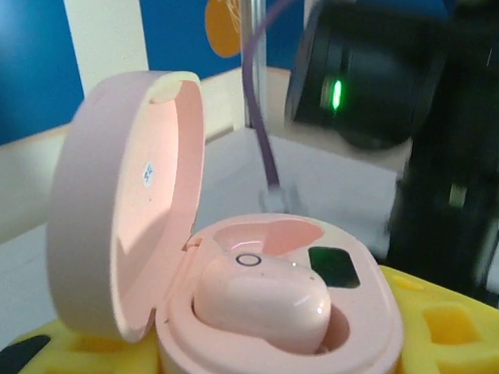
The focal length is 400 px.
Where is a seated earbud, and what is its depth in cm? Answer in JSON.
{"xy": [272, 299], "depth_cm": 5.8}
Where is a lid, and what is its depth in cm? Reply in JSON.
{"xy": [149, 164], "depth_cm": 7.6}
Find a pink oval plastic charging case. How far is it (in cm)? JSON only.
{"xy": [125, 259], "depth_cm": 6.8}
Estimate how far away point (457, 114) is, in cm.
18.7
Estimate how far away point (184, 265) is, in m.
0.077
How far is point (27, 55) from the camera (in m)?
0.526
